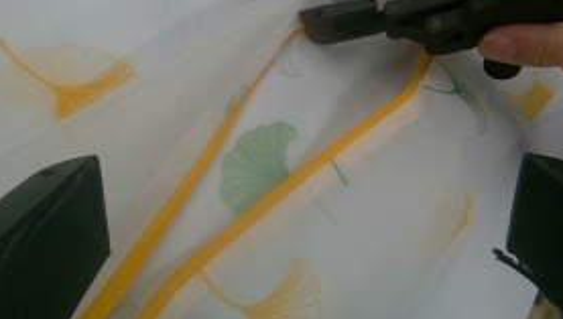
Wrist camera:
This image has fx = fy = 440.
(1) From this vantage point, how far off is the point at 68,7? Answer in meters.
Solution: 0.181
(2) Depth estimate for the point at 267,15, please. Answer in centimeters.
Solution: 23.2
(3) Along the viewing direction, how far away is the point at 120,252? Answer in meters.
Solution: 0.164
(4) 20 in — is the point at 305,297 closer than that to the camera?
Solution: yes
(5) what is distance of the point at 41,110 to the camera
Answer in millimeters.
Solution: 165
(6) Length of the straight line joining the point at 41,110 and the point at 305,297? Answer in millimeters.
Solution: 134
